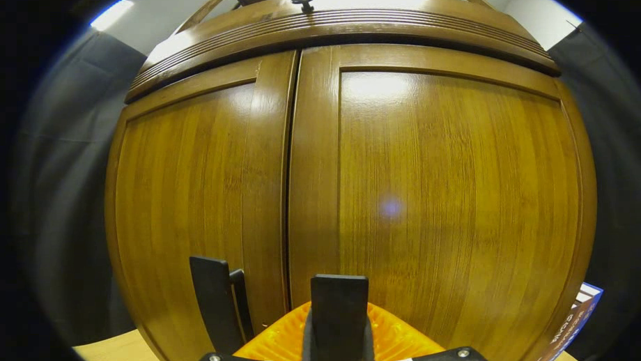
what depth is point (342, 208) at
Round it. approximately 15 centimetres
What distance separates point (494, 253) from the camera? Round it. approximately 12 centimetres
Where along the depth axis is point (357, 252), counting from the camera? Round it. approximately 14 centimetres
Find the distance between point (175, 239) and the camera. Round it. approximately 17 centimetres
